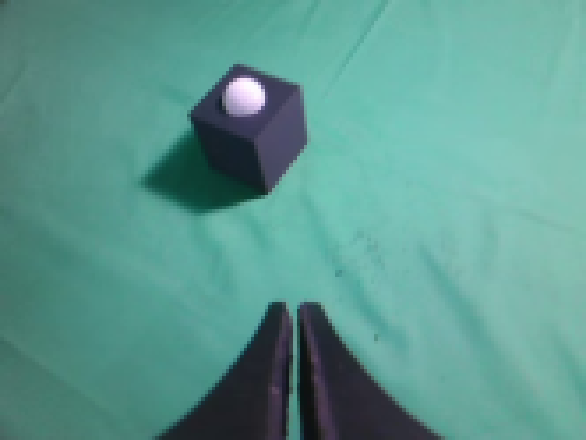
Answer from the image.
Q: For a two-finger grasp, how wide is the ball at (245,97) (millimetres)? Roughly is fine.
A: ~39 millimeters.
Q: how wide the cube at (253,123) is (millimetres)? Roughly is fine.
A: ~116 millimeters.
